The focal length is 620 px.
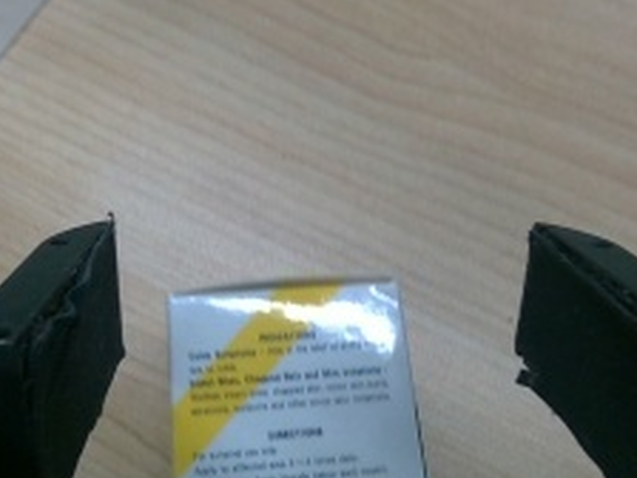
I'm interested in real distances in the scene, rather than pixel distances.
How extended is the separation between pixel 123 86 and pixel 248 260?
63 mm

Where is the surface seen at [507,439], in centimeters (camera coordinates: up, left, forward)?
(-5.1, -4.7, 16.2)

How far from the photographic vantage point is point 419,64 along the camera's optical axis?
0.191 metres

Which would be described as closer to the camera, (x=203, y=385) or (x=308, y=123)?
(x=203, y=385)

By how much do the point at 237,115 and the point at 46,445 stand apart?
0.124 meters

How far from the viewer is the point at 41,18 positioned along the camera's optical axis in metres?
0.177

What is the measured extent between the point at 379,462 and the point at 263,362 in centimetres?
2.7

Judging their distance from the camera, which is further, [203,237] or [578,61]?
[578,61]

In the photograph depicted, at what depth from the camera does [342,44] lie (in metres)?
0.189

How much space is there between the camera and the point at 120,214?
0.163 m

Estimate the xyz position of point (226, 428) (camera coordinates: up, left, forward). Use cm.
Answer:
(-3.3, 1.7, 10.9)

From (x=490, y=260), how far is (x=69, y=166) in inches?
4.70

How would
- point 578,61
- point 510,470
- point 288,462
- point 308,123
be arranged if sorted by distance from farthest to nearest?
point 578,61, point 308,123, point 510,470, point 288,462

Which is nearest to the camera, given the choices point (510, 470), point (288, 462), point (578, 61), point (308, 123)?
point (288, 462)

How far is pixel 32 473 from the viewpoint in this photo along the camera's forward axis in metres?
0.067

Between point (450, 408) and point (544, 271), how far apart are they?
0.255 ft

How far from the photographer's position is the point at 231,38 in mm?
184

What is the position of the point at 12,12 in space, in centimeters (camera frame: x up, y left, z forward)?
(6.8, 9.1, 17.5)

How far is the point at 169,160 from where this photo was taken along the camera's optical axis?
0.170 meters

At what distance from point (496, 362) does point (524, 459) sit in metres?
0.024

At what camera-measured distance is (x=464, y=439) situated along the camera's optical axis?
0.160 m

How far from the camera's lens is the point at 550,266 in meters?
0.093

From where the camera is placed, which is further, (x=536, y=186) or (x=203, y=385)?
(x=536, y=186)
